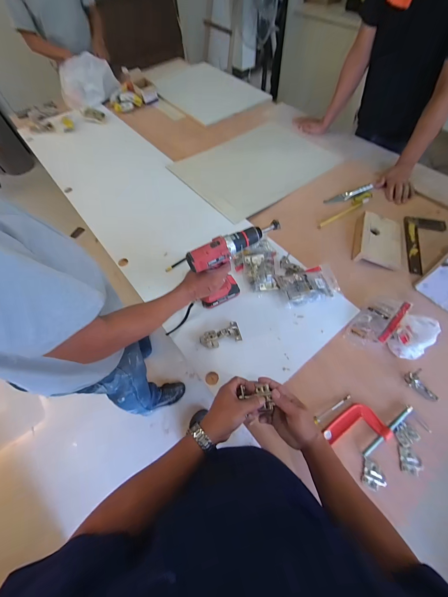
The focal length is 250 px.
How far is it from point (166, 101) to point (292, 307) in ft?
5.035

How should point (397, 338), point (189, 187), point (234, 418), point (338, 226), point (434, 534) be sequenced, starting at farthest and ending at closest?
point (434, 534) → point (189, 187) → point (338, 226) → point (397, 338) → point (234, 418)

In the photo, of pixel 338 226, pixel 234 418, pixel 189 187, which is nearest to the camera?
pixel 234 418

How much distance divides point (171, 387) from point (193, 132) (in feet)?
4.534

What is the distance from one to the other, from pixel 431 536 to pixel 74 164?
2502mm

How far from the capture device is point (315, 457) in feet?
1.456

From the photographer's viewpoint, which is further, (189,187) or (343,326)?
(189,187)

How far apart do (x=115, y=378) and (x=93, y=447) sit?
0.957 metres

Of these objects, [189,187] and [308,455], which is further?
[189,187]

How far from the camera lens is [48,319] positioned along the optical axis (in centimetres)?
30.5

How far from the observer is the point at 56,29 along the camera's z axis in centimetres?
136.6

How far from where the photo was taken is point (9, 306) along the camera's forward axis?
26.6 cm

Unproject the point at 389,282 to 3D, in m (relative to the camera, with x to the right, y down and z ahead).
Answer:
(0.485, -0.048, 0.721)

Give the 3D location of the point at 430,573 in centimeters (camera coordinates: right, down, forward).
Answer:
(28.0, 37.2, 33.2)

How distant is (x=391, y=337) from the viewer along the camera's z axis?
0.639 metres

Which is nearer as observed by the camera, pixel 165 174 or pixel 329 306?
pixel 329 306

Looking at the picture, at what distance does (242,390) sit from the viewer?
0.496 m

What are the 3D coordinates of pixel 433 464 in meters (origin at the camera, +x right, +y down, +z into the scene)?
(1.070, 0.846, 1.253)

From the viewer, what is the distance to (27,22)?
1.327m

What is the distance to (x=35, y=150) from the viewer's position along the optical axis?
122.1 centimetres

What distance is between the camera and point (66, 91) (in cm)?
136.6

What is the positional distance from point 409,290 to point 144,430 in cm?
134.7

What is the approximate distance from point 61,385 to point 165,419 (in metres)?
0.891
